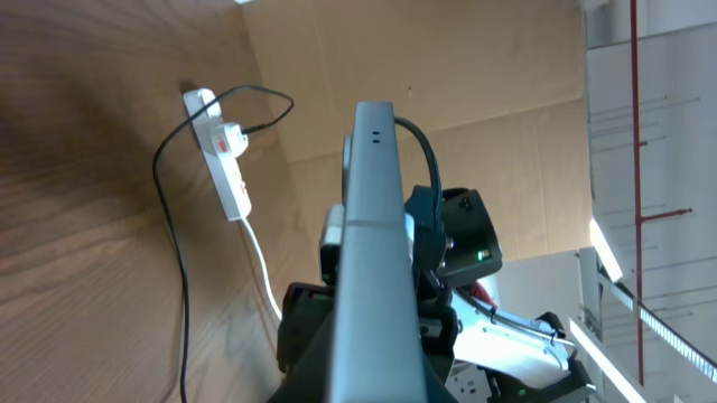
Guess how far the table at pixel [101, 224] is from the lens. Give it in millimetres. 337
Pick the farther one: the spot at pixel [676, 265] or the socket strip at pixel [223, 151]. spot at pixel [676, 265]
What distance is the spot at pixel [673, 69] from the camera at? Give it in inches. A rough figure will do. 106
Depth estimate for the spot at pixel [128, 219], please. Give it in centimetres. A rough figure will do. 37
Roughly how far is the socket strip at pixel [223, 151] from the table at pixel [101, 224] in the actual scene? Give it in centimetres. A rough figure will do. 23
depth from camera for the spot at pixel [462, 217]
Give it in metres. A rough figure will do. 0.27
